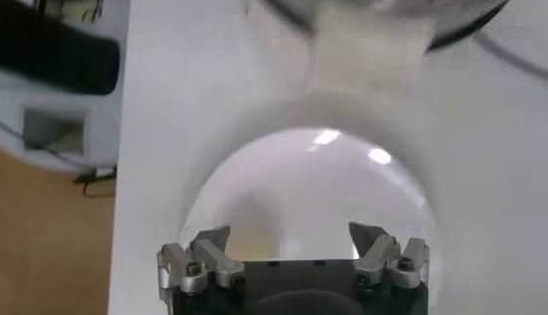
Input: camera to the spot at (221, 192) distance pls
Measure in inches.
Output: Its depth is about 15.6 inches.
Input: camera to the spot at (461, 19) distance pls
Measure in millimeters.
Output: 238 millimeters or so.
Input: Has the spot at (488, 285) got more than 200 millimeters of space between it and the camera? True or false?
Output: True
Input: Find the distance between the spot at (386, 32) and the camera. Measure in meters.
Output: Approximately 0.230 meters.
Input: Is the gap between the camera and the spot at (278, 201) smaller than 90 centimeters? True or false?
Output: True
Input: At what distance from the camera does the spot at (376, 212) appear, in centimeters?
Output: 40.9 centimeters.
